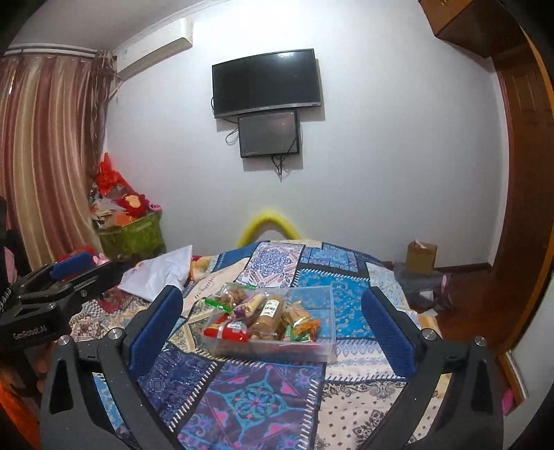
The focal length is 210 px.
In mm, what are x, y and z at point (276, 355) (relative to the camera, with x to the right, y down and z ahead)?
(12, 240, 359)

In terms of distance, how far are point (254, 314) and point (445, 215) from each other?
164.1cm

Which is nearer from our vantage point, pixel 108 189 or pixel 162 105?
pixel 162 105

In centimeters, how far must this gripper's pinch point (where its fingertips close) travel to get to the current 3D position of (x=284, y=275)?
50.4

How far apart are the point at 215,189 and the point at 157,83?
44.86 inches

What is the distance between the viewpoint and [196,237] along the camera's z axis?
68.19 inches

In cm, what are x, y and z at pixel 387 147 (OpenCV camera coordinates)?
(77.6, -54.4, 120.2)

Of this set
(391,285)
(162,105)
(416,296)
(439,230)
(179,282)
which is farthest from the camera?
(162,105)

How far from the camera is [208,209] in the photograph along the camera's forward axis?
1622 mm

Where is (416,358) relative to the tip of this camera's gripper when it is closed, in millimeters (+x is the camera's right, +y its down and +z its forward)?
(55, 13, -72)

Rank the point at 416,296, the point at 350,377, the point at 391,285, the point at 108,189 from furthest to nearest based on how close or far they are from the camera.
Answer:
the point at 108,189, the point at 416,296, the point at 391,285, the point at 350,377

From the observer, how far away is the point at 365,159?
4.155 ft

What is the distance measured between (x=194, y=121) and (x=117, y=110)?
3.342 ft

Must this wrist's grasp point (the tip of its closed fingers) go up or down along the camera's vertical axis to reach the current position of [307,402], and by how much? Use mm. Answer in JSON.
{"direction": "down", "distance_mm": 245}

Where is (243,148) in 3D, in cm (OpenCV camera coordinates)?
(-18.0, -53.3, 132.8)

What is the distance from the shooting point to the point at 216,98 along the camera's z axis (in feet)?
4.073

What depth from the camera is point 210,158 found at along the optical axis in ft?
4.866

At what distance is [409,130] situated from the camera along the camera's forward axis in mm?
1119

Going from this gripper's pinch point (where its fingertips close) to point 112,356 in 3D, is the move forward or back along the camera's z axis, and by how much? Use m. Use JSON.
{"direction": "back", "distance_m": 0.077}

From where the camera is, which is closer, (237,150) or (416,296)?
(416,296)

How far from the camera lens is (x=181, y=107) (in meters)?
1.384

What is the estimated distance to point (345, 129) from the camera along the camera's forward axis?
4.029ft

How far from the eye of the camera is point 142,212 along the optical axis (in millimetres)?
1551

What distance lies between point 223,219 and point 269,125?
0.781 m

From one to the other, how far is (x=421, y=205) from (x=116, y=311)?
194.8 centimetres

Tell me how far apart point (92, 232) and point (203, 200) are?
3.367ft

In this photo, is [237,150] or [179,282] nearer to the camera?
[179,282]
